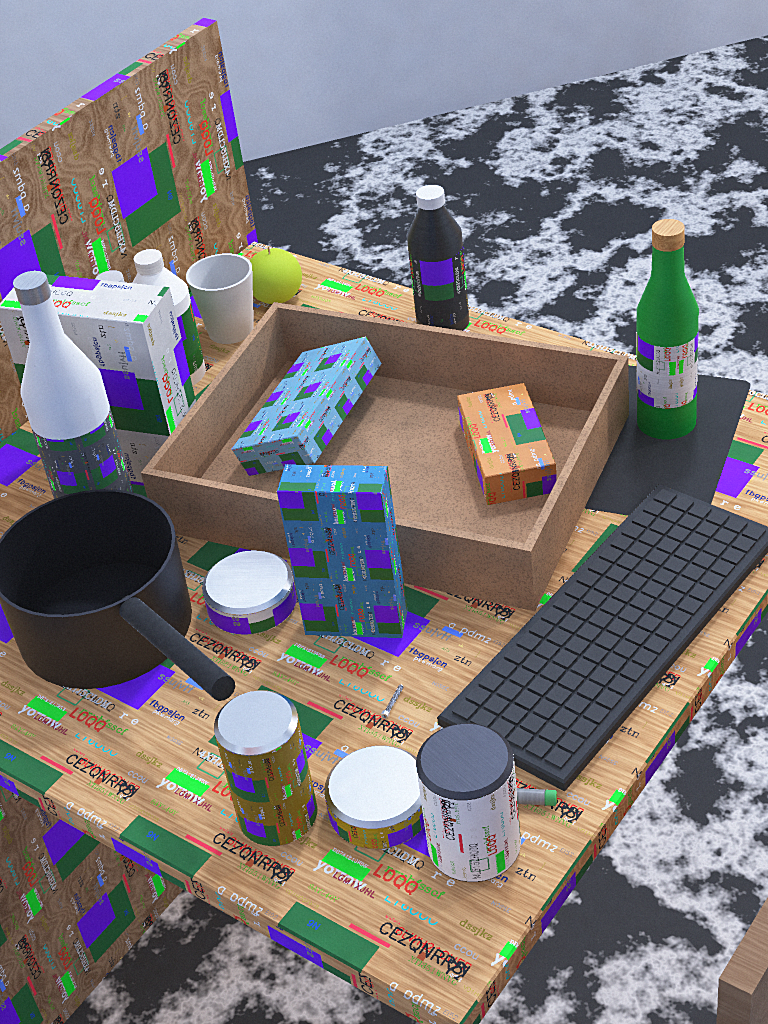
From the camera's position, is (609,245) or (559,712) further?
(609,245)

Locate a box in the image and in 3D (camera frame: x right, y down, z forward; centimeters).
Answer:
(506, 444), at (12.1, -6.7, 160.2)

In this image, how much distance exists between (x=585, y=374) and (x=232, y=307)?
41.8 cm

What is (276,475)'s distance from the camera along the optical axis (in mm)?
1663

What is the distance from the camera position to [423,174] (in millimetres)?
3861

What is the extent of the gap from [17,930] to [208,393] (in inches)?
32.66

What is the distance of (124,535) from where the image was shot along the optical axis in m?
1.561

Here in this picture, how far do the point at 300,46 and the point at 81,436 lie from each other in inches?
101.28

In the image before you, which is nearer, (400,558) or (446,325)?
(400,558)

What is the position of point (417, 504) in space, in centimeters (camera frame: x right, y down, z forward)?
(3.3, -0.7, 160.6)

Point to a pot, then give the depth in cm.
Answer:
[95,572], 158.0 cm

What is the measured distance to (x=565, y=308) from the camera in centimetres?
338.2

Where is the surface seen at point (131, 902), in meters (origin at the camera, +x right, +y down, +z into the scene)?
(-0.354, 0.548, 2.274)

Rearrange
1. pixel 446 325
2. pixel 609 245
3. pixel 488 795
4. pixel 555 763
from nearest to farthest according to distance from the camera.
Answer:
pixel 488 795 < pixel 555 763 < pixel 446 325 < pixel 609 245

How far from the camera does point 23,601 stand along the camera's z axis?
153.7 cm

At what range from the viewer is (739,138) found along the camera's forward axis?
382.8 cm

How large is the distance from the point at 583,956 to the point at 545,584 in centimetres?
91.3

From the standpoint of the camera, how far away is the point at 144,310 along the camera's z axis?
1.543m

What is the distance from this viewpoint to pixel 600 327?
3.318m
